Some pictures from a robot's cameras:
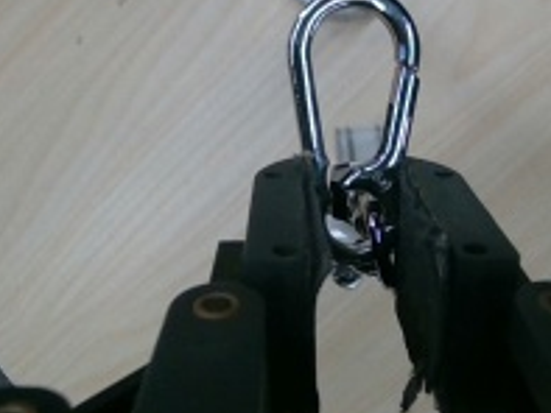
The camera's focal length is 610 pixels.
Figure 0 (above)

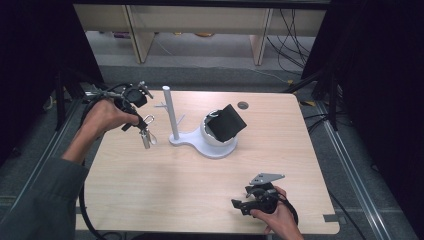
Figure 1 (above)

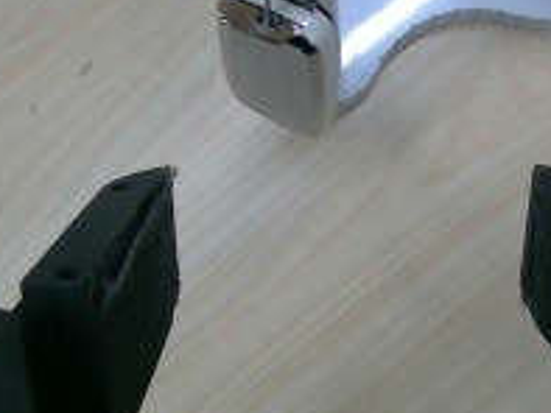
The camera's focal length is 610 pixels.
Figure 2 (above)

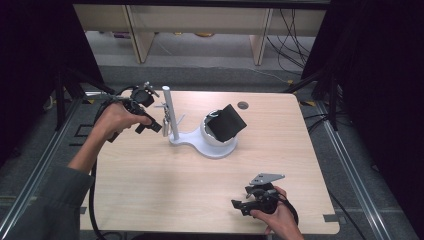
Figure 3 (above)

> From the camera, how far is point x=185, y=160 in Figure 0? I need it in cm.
Depth: 31.9 cm.
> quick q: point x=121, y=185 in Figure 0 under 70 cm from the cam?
yes
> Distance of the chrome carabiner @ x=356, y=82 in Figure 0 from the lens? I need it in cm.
30.0 cm, roughly.
